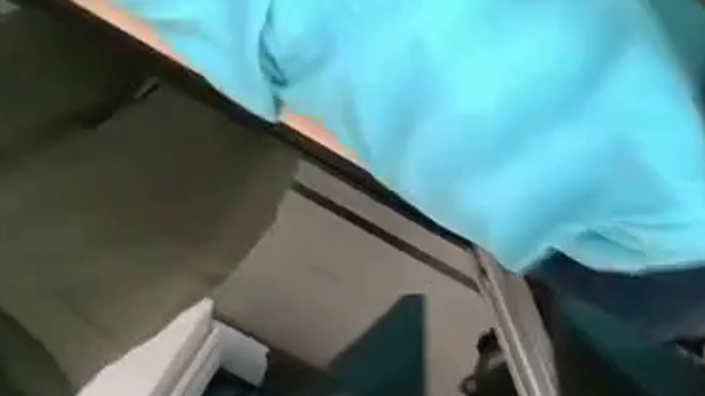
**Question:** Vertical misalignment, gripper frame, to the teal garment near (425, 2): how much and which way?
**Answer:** up 51 mm

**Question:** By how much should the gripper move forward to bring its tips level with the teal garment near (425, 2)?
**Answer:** 69 mm

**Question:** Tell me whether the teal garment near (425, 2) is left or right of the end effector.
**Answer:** left

